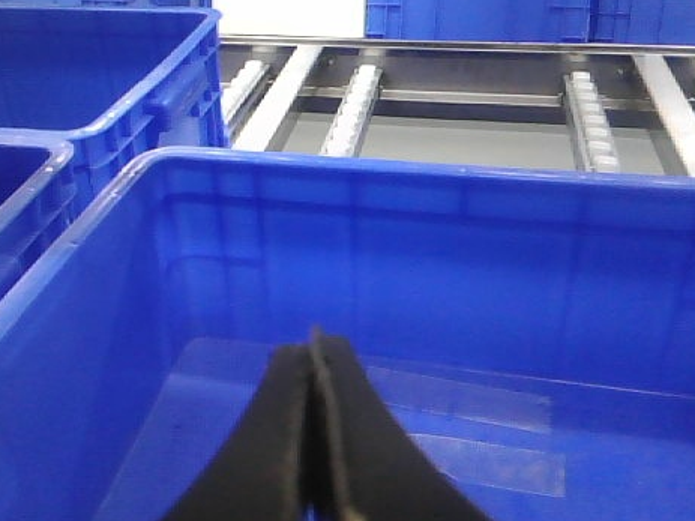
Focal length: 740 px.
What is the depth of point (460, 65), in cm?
112.3
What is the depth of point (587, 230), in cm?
45.5
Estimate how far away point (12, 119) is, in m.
0.909
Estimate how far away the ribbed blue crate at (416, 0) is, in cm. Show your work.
Actual size: about 42.8 cm
Edges: (367, 2), (590, 2)
Size in pixels = 590 - 367 = 223 px
Distance from the camera = focal length * actual size / size in pixels = 740 * 42.8 / 223 = 142.0 cm
